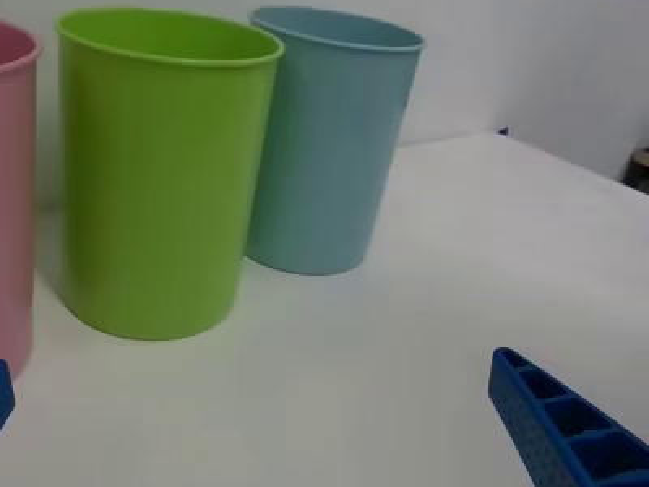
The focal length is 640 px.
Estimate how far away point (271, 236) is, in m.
0.587
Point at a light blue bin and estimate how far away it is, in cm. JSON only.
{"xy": [339, 101], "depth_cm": 52.0}
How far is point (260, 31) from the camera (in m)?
0.502
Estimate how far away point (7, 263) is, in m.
0.381
